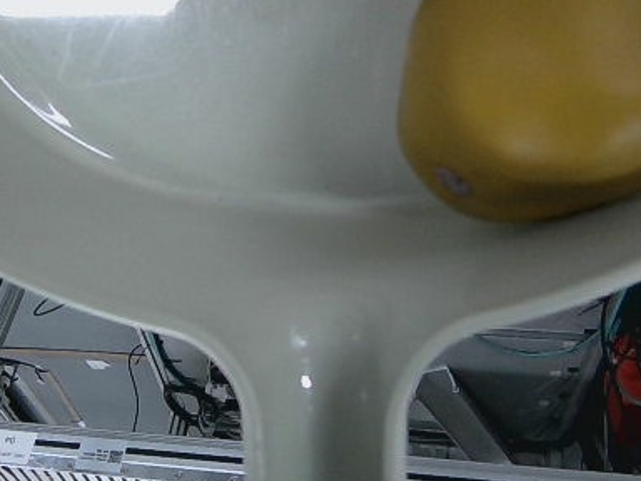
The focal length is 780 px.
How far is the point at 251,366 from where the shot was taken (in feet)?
0.47

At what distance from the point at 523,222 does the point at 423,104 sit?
0.04 meters

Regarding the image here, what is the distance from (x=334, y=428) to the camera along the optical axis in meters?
0.14

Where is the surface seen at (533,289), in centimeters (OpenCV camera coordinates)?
(3.8, 0.9, 14.2)

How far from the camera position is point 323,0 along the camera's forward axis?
18.7 cm

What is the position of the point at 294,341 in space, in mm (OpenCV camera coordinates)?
(-5, 19, 147)

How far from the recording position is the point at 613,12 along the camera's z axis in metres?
0.13

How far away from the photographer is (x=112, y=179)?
0.18 meters

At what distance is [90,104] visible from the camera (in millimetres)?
187

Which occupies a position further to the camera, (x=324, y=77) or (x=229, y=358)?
(x=324, y=77)

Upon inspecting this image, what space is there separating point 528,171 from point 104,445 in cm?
101.7

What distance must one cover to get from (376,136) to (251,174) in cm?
3.2

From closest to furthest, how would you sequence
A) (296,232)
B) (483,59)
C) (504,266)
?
(483,59) → (504,266) → (296,232)

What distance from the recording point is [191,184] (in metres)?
0.19

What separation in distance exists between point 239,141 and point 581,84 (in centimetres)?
8.6

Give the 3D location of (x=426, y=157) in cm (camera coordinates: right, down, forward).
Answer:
(2.0, -1.5, 15.0)

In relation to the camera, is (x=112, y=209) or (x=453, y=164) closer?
(x=453, y=164)

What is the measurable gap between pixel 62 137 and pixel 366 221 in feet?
0.25

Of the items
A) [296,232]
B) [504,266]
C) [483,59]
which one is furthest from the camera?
[296,232]

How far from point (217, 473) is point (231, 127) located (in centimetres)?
90.0

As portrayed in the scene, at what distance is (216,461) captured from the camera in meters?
1.03

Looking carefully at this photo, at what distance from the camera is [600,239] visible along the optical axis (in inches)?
5.81
